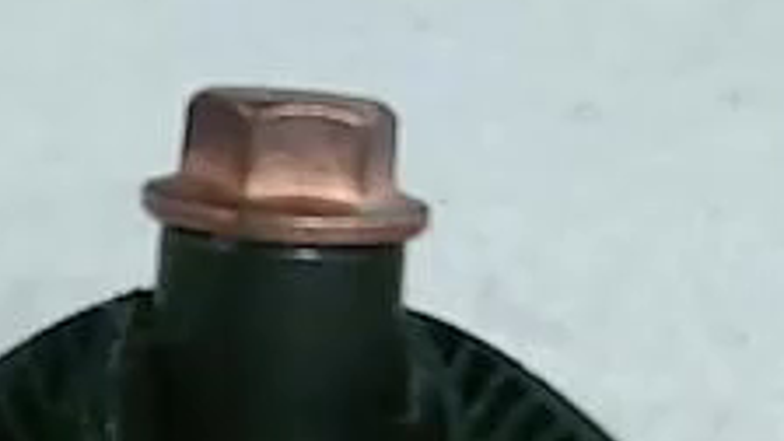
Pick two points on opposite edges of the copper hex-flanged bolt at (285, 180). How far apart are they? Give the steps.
Physical size ≈ 1.1 cm
Endpoints: (285, 92), (285, 243)
Apparent size = 243 - 92 = 151 px
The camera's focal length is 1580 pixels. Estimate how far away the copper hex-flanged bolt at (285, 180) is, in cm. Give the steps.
Depth = focal length × physical size / apparent size = 1580 × 1.1 / 151 = 11.5 cm
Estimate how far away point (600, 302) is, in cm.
28.5
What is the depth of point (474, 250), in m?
0.29
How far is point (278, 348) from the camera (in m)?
0.12
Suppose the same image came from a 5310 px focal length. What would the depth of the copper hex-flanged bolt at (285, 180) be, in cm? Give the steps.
Depth = focal length × physical size / apparent size = 5310 × 1.1 / 151 = 38.7 cm
